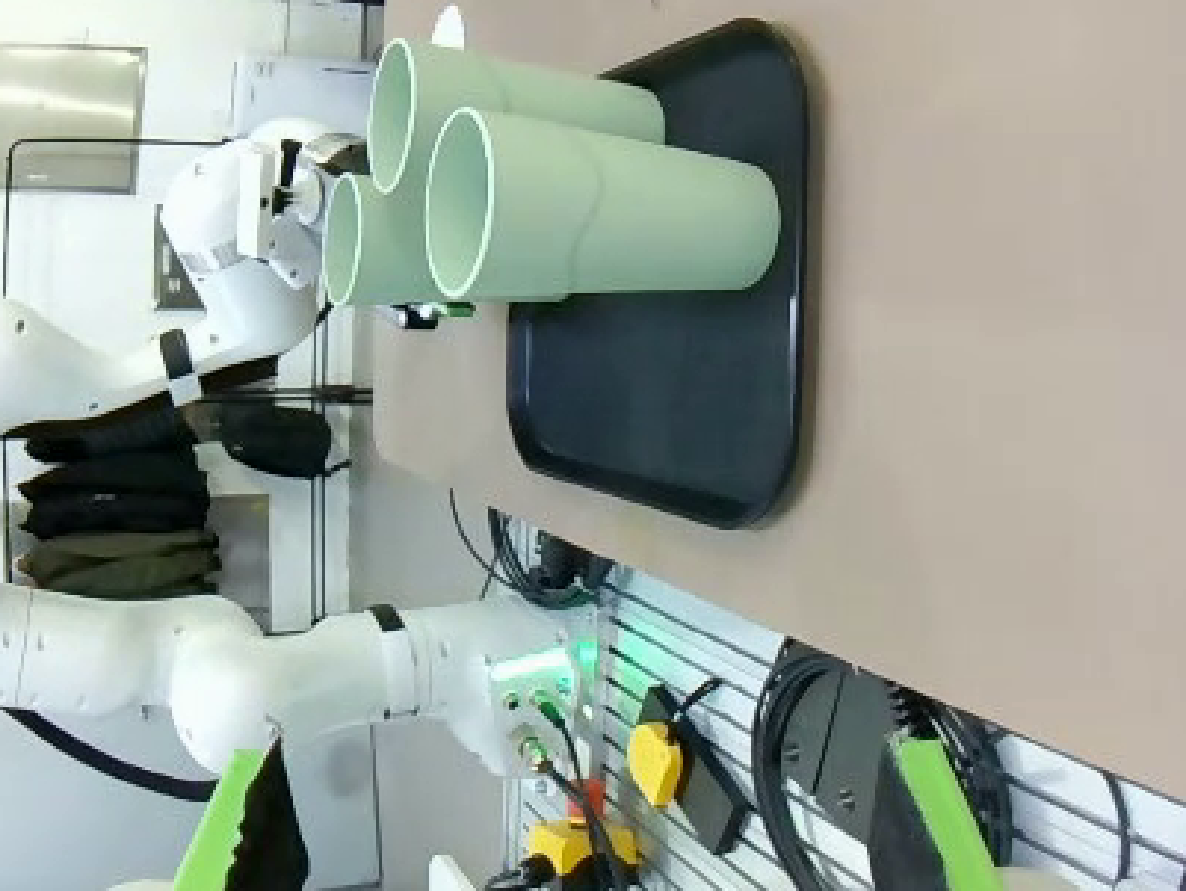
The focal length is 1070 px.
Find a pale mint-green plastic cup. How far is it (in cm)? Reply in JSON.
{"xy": [542, 211], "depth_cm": 44.9}
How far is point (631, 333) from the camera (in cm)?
65.6
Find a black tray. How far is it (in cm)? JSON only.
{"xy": [655, 398], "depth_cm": 63.3}
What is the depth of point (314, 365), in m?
4.339
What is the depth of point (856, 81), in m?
0.459
